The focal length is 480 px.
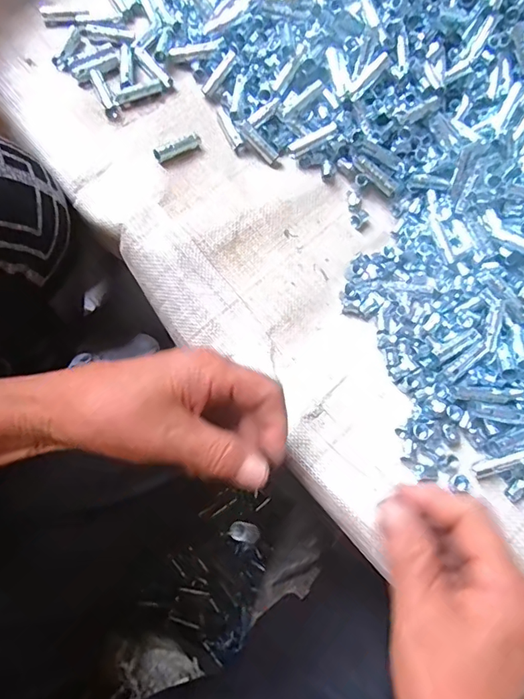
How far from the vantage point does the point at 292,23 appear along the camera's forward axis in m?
0.396

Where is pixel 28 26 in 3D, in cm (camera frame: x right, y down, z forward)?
(-19.9, -27.4, 40.6)

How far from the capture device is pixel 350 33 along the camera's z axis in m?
0.374

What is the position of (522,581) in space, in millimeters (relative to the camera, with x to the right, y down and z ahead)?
(114, 102, 210)

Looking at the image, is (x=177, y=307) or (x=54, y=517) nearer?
(x=177, y=307)

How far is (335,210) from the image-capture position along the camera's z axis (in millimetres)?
385

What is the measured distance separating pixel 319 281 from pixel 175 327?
0.115m

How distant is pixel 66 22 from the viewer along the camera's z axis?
40.2 centimetres

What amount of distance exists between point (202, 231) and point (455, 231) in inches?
7.77

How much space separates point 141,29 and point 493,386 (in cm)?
41.2

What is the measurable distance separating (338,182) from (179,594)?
0.525 m

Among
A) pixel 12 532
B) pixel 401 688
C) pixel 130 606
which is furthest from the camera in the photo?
pixel 130 606

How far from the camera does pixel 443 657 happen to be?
205 millimetres

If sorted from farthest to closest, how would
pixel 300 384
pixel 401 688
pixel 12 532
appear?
pixel 12 532 > pixel 300 384 > pixel 401 688

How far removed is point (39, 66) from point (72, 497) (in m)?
0.356

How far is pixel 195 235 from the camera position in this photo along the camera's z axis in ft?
1.159

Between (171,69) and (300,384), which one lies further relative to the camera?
(171,69)

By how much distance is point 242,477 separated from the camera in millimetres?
249

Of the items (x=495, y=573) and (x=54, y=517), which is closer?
(x=495, y=573)

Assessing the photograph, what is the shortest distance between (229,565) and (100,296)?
0.395m

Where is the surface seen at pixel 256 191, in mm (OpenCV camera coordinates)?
(-5, -125, 379)

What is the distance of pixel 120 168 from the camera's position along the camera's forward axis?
36.7 cm

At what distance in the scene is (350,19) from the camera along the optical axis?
1.218ft
